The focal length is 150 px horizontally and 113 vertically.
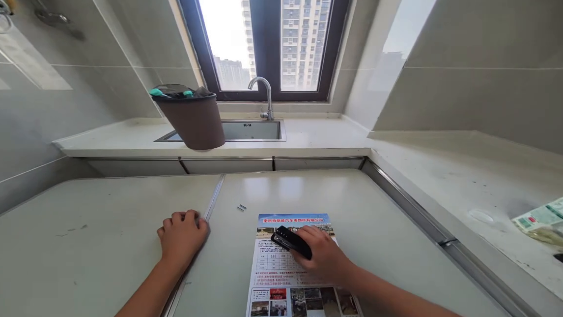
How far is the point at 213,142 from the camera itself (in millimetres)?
628

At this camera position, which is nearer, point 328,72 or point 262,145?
point 262,145

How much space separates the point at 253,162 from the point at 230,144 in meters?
0.144

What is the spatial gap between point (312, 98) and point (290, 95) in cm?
15.7

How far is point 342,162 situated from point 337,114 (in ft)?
1.811

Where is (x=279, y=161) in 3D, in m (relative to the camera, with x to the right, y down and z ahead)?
(-0.010, 0.019, 0.718)

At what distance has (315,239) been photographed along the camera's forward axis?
33.2 centimetres

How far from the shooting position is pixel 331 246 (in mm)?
322

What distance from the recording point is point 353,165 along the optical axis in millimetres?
741

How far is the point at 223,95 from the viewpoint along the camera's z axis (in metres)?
1.043

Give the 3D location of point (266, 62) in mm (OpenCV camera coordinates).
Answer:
(-93, -780, 953)

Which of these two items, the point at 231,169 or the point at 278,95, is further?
the point at 278,95

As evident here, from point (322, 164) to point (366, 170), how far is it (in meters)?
0.208

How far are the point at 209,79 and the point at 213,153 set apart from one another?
2.504 feet

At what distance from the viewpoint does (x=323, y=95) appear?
1057 millimetres

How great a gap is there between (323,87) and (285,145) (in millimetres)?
691

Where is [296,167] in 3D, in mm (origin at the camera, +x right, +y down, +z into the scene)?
(71, 56, 744)

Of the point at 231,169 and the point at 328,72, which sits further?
the point at 328,72

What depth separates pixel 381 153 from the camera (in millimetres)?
605

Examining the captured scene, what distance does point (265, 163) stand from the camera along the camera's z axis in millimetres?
720

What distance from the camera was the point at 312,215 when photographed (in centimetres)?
45.9
